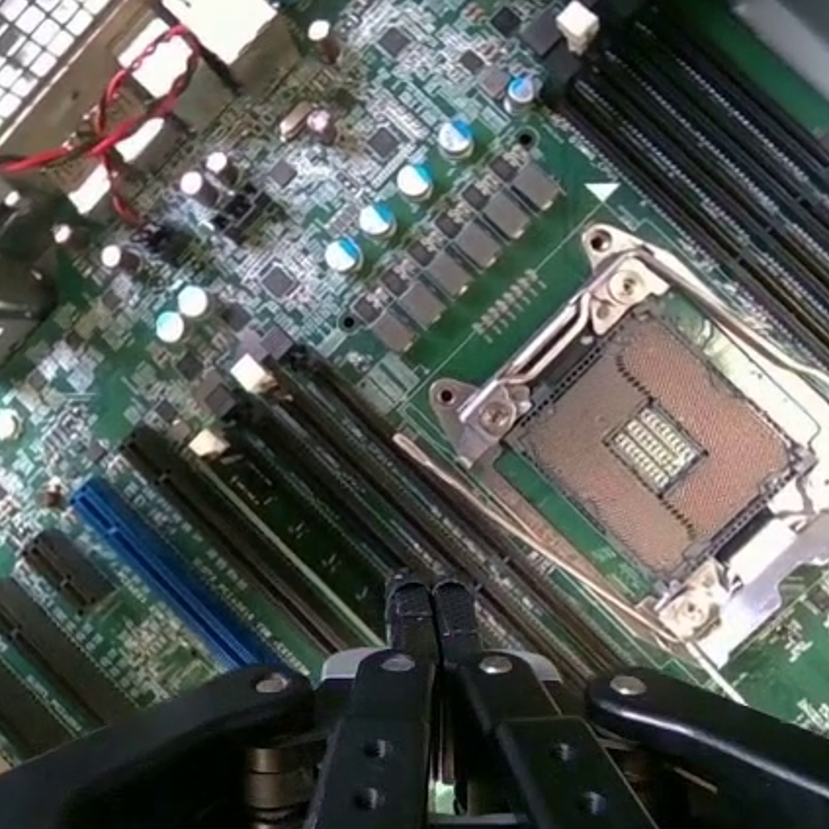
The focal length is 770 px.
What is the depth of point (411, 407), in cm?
20.5
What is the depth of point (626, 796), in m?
0.08
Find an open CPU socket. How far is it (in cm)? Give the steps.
Pixel: (657, 440)
Opposite edges: (538, 333), (820, 562)
Size in pixels = √((820 − 538)² + (562 − 333)²) = 363 px
True size ≈ 8.7 cm
Distance = focal length × true size / size in pixels = 770 × 8.7 / 363 = 18.5 cm
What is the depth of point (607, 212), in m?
0.20
